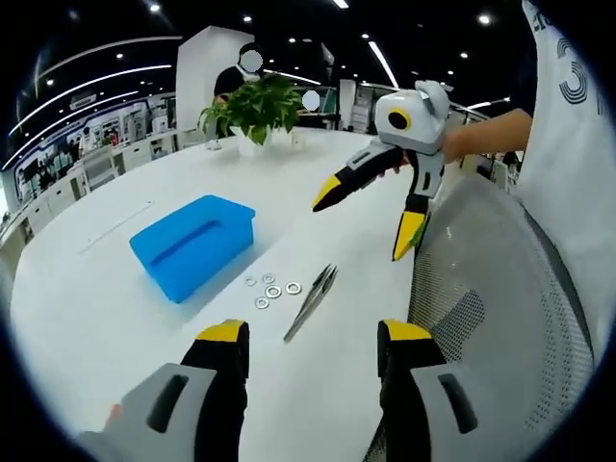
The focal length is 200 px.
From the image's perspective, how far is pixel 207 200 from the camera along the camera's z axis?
0.317 meters

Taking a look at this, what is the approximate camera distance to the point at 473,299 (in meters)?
0.188

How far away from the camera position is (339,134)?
1427 millimetres

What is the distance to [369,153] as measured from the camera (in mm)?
217

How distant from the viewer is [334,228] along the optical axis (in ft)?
1.132

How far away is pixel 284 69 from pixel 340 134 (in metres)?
4.087

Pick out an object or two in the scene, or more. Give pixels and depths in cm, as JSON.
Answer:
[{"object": "empty blue container", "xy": [192, 244], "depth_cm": 28.1}, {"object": "potted plant", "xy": [251, 109], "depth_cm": 57.3}]

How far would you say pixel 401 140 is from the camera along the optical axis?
19.5 centimetres

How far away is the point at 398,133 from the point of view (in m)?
0.189

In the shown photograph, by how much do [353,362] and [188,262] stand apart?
246 millimetres

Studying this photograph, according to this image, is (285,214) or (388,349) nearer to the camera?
(388,349)

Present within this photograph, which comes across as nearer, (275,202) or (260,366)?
(260,366)

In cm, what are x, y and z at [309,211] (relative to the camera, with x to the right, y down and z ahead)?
(-0.1, -4.0, 39.3)

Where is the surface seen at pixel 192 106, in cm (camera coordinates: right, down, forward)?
(-178.2, -190.0, 225.2)

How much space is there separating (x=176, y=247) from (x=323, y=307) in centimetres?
24.1

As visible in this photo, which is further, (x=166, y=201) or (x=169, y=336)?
(x=166, y=201)

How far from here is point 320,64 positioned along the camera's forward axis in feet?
4.555

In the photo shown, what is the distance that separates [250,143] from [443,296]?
2.519 feet
